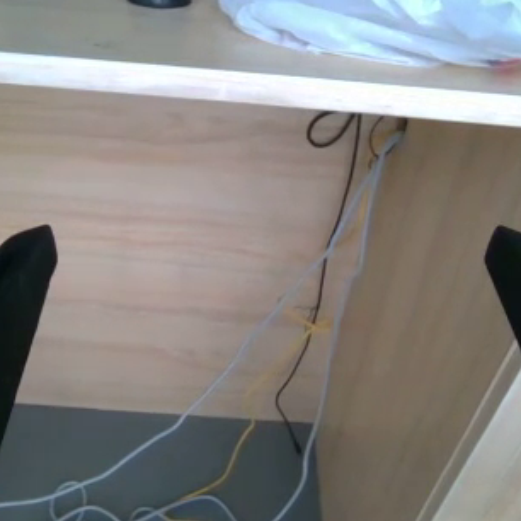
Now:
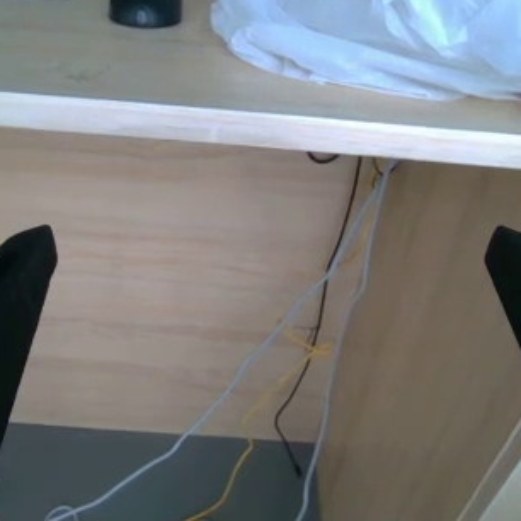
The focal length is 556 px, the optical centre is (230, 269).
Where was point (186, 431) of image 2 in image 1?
[186, 411]
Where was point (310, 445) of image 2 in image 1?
[309, 423]
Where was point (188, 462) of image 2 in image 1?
[190, 440]
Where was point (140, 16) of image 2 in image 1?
out of view
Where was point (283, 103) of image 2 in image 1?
[282, 67]
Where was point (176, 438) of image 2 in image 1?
[177, 417]
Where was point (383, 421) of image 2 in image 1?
[378, 390]
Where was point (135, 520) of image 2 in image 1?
[141, 494]
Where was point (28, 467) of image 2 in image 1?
[37, 444]
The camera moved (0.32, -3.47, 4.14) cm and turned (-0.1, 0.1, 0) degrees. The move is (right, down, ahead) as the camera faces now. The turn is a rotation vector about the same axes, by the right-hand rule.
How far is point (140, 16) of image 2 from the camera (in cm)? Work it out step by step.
Same point in image 1: out of view, so can't triangulate
Depth ≈ 37.4 cm
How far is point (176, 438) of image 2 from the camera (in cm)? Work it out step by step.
Same point in image 1: (177, 417)
Lens distortion: small
With the camera's turn undone = (177, 417) rotated by (0.1, -0.1, 0) degrees = (176, 416)
Parallax in y = 416 - 438 = -22 px
Pixels from centre = 416 - 269 = 147 px
Depth = (focal length * move down - pixels from centre * move ahead) / parallax = (556 * (-3.47) - 147 * 4.14) / (-22) = (-1929.32 - 608.58) / (-22) = -2537.9 / (-22) = 115.4 cm
